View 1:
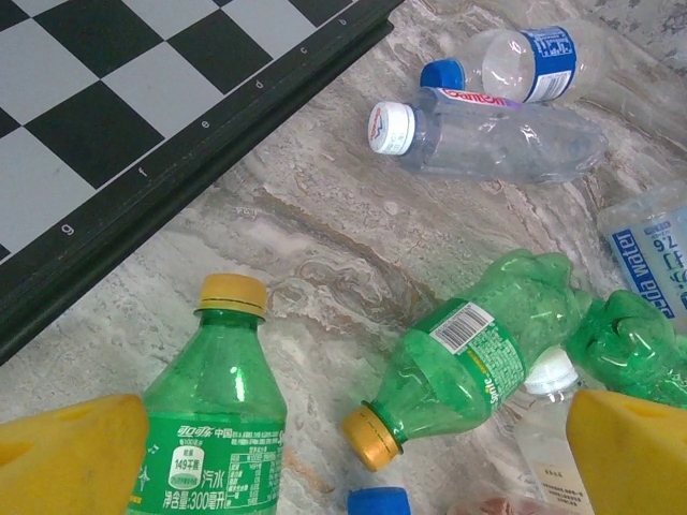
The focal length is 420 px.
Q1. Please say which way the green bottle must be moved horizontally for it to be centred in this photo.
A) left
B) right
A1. B

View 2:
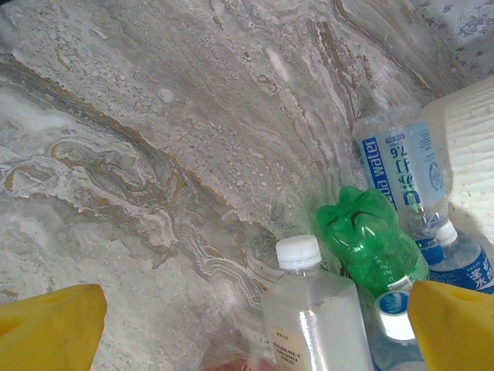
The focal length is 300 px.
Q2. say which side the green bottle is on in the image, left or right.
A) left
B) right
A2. B

